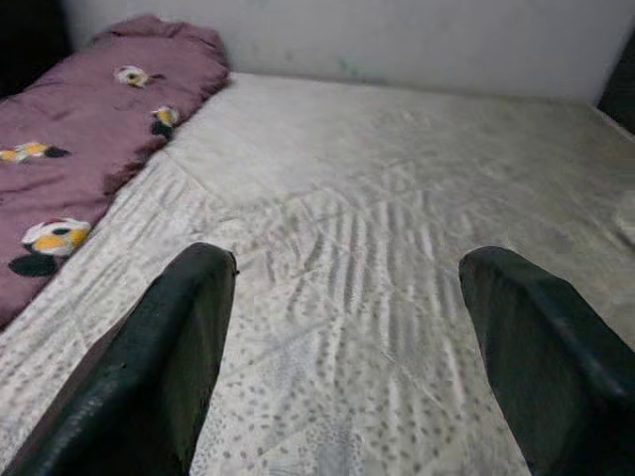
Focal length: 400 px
lens-to-point (153, 208) distance ... 0.736 m
proximity winner point (70, 335) vs point (80, 79) ... point (70, 335)
farther item, point (97, 325) vs point (181, 33) ... point (181, 33)
